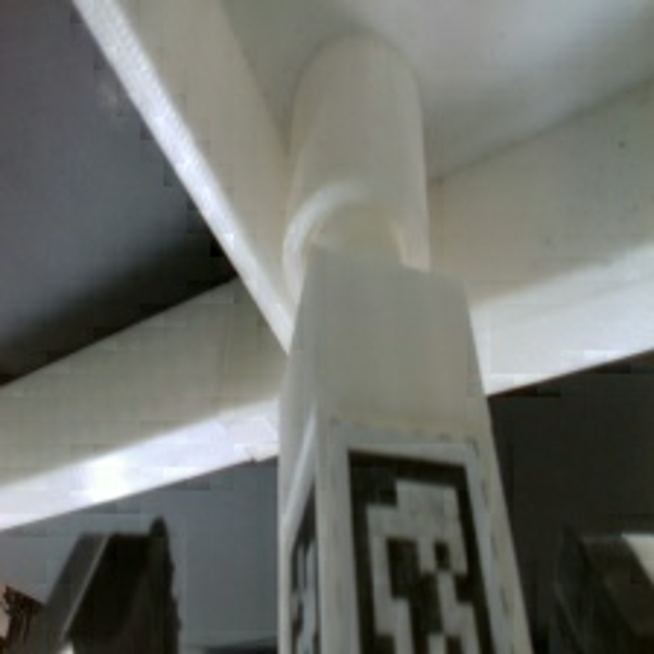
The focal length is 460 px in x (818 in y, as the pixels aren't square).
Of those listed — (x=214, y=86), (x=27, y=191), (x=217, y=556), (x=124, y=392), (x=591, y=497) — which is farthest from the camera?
(x=217, y=556)

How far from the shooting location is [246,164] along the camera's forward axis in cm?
10.1

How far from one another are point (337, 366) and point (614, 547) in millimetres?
48

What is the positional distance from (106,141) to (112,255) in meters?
0.03

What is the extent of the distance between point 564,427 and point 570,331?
0.10 m

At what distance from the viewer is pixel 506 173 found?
118 millimetres

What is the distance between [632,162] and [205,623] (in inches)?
16.76

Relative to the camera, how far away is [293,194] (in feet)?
0.33

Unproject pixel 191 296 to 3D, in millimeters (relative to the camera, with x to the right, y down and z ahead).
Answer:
(-51, -5, 169)

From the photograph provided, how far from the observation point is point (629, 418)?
0.20 meters

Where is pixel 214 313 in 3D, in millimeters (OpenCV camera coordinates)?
(-41, -2, 161)

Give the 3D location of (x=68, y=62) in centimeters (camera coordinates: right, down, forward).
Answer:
(-6.7, -3.7, 11.8)

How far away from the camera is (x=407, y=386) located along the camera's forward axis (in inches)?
3.09

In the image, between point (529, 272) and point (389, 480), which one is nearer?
point (389, 480)

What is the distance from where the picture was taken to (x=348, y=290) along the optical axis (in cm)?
8.2

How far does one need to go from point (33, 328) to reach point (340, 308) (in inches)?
6.30

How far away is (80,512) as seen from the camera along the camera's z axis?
0.962 ft

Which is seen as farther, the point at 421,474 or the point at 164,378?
the point at 164,378

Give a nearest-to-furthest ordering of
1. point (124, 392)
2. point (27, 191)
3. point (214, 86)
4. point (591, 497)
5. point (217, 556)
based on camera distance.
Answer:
point (214, 86)
point (27, 191)
point (124, 392)
point (591, 497)
point (217, 556)

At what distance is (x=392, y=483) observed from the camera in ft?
0.24

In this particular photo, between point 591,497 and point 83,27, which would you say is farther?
point 591,497

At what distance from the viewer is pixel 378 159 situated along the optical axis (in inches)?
3.70

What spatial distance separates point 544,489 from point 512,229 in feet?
0.52
